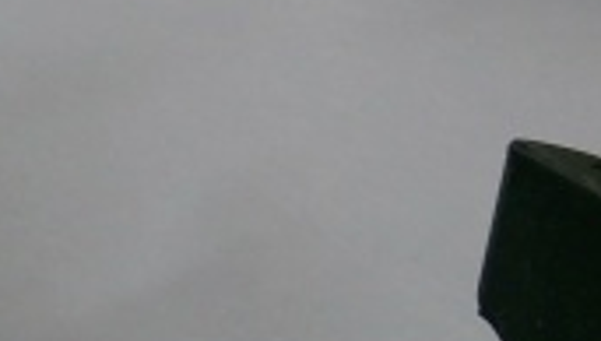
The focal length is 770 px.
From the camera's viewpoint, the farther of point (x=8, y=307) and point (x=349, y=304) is point (x=349, y=304).
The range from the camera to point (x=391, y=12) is 23.2cm.
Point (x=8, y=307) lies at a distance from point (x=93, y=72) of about 6.7cm.
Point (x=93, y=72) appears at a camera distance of 18.6cm.
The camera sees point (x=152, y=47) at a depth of 19.7cm.
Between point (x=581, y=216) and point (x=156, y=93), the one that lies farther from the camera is point (x=156, y=93).
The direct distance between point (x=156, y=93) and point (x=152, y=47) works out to 1.5cm.
